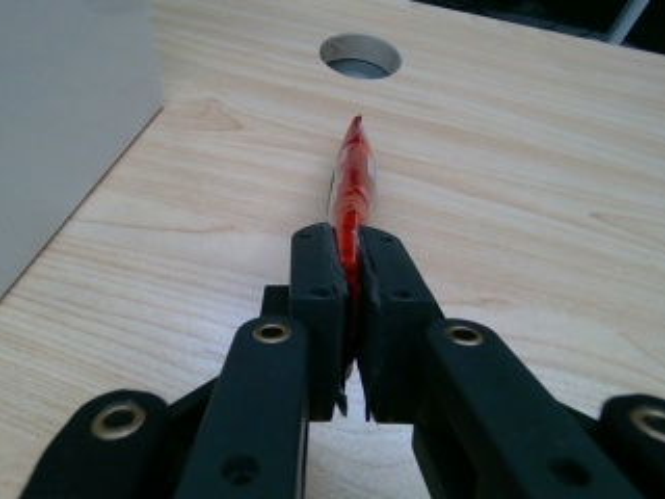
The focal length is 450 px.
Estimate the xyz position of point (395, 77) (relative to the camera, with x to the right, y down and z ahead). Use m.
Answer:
(0.036, -0.100, 0.264)

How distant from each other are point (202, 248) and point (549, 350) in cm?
13.8

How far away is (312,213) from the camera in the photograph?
196mm

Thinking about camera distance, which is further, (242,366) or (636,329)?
(636,329)

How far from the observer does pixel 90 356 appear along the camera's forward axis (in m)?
0.146

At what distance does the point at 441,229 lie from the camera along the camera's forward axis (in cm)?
20.1

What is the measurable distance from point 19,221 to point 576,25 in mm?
2052

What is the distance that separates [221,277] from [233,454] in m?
0.126

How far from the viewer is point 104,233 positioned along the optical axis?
17.5cm

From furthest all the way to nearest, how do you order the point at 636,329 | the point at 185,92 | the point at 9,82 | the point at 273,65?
the point at 273,65 → the point at 185,92 → the point at 636,329 → the point at 9,82

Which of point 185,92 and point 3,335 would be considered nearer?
point 3,335

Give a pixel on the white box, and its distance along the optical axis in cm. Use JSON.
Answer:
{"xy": [21, 115], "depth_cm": 13.8}

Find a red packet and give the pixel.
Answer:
[354,181]

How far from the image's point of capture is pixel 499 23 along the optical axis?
0.319 metres

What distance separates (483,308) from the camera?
0.589ft

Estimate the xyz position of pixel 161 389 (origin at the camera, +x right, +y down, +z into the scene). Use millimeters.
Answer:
(-56, 46, 143)

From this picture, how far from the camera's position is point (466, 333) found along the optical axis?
7.5cm

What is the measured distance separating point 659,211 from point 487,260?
0.101 m

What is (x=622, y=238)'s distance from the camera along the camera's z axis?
0.212 meters
